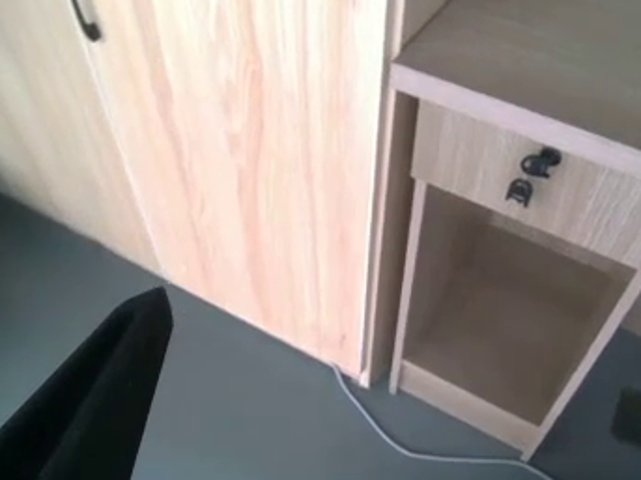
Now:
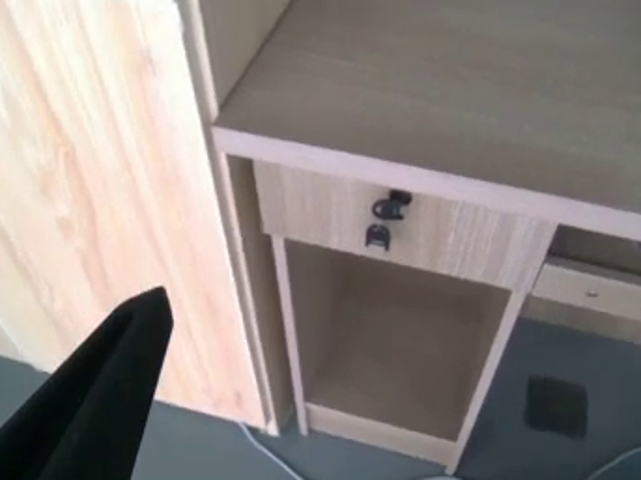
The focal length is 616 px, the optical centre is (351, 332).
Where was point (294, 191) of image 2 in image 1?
[450, 136]
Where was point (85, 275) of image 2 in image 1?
[237, 193]
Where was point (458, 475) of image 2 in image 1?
[533, 463]
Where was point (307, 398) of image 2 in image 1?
[405, 356]
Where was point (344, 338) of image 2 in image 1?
[450, 309]
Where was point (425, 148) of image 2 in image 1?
[585, 111]
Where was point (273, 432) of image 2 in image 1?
[365, 383]
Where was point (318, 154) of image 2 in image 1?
[484, 100]
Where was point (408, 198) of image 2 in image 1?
[558, 158]
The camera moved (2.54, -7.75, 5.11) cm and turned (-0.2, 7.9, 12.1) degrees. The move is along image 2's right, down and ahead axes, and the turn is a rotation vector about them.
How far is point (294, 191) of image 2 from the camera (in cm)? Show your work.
In image 1: (450, 136)
Lens distortion: small
Corrected for the turn = (450, 136) rotated by (0.2, -7.9, -12.1) degrees = (322, 128)
Shift in y = 128 - 191 = -63 px
Pixels from centre = 128 - 332 = -204 px
Depth = (focal length · move down - pixels from centre · move ahead) / shift = (616 · (-7.75) - (-204) · 5.11) / (-63) = (-4774 - (-1042.44)) / (-63) = -3731.56 / (-63) = 59.2 cm
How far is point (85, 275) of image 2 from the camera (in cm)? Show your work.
In image 1: (237, 193)
Lens distortion: small
Corrected for the turn = (237, 193) rotated by (0.2, -7.9, -12.1) degrees = (118, 222)
Shift in y = 222 - 275 = -53 px
Pixels from centre = 222 - 332 = -110 px
Depth = (focal length · move down - pixels from centre · move ahead) / shift = (616 · (-7.75) - (-110) · 5.11) / (-53) = (-4774 - (-562.1)) / (-53) = -4211.9 / (-53) = 79.5 cm
